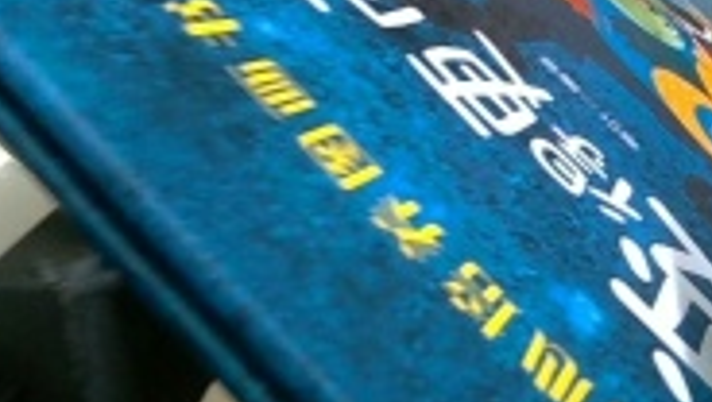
Less than 3 centimetres between the lens and pixel 36,295?
1) No
2) Yes
1
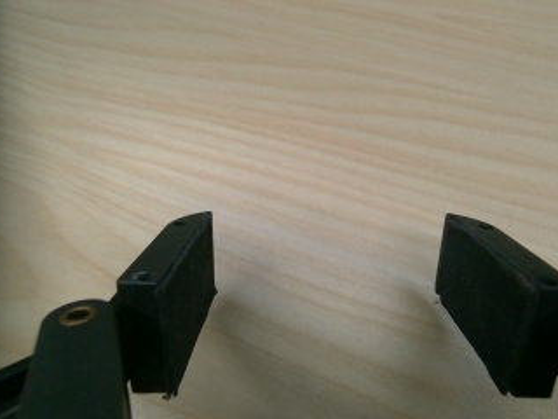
Less than 10 centimetres between the lens and pixel 506,163?
1) No
2) Yes
1
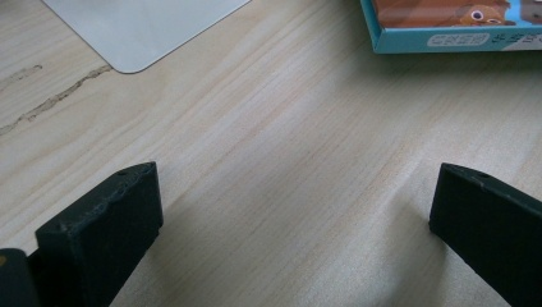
Less than 7.2 centimetres between the lens and pixel 40,32?
1) Yes
2) No
2
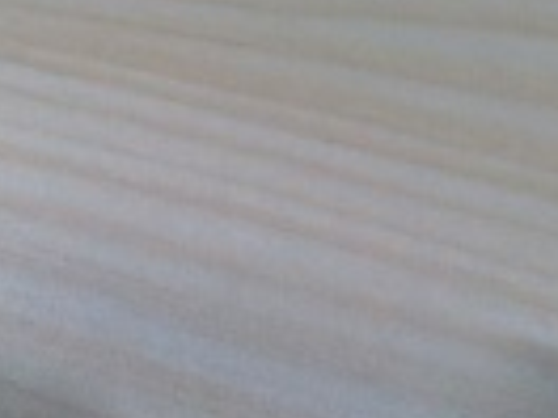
Less than 20 centimetres between the lens and pixel 500,314?
1) No
2) Yes
2
